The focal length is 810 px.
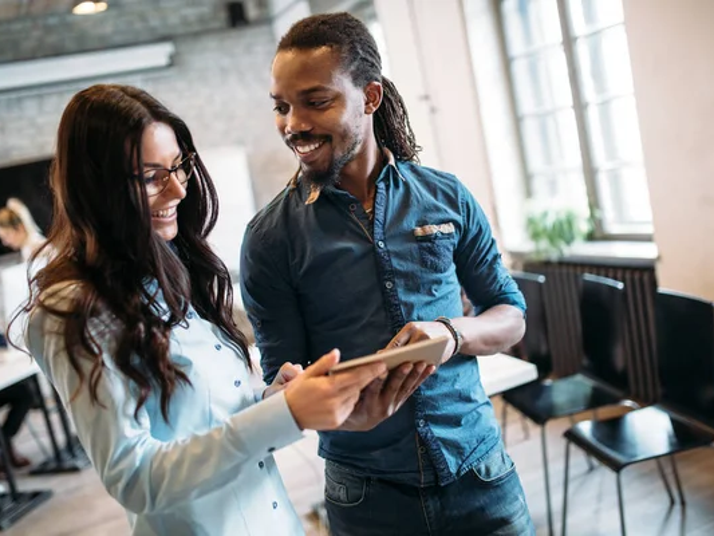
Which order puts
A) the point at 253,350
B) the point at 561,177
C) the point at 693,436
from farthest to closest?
the point at 561,177 → the point at 253,350 → the point at 693,436

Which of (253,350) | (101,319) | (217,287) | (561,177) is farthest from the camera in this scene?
(561,177)

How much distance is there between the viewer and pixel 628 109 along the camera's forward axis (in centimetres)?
446

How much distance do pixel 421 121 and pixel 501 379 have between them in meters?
3.25

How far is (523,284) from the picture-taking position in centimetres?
383

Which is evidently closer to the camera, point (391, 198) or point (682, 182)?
point (391, 198)

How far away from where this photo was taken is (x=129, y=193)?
1180mm

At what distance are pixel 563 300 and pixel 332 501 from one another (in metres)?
3.45

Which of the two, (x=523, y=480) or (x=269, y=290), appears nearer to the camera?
(x=269, y=290)

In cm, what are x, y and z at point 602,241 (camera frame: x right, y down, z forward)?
(145, -15, 479)

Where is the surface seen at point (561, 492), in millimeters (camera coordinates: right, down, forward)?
(899, 984, 3565)

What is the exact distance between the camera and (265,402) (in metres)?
1.13

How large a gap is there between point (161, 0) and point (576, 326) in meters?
5.47

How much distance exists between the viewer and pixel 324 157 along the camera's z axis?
1.55 meters

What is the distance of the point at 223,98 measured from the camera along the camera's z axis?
8.27 meters

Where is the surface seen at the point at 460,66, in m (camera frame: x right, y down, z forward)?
(0.68, -1.32, 5.32)

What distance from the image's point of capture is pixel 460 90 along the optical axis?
17.6 feet

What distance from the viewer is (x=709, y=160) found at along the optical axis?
3.46 metres

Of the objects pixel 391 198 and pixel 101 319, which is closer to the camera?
pixel 101 319

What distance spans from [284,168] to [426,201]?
697 centimetres

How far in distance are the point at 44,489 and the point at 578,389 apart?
335 cm

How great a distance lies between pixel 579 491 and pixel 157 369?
2.82 metres

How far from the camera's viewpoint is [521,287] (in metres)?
3.84
